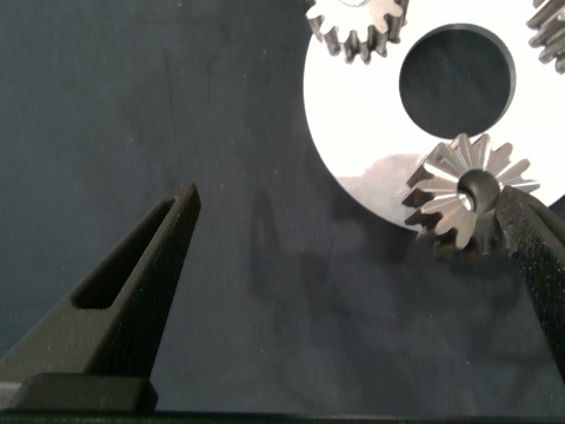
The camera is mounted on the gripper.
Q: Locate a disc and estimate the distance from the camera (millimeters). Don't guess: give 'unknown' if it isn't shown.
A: (345, 118), 175 mm
